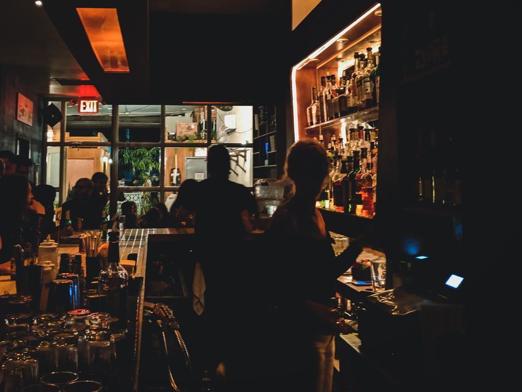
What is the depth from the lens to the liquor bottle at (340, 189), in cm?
398.0
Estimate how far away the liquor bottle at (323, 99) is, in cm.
441.4
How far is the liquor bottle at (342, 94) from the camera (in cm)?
387.3
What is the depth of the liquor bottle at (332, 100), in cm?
424.6
